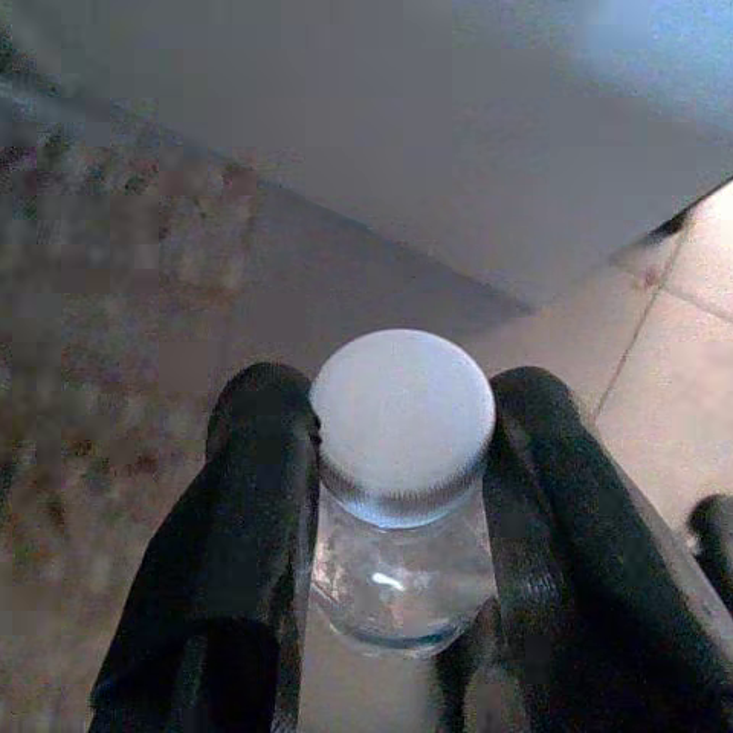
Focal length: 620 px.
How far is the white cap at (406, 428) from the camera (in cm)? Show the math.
Physical size ≈ 3.0 cm
Edges: (393, 331), (419, 525)
Size in pixels = √((419 − 393)² + (525 − 331)²) = 196 px
Distance = focal length × physical size ÷ size in pixels = 620 × 3.0 ÷ 196 = 9.5 cm
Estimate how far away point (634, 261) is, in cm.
64.6
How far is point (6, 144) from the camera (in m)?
0.697
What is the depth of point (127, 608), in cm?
6.2
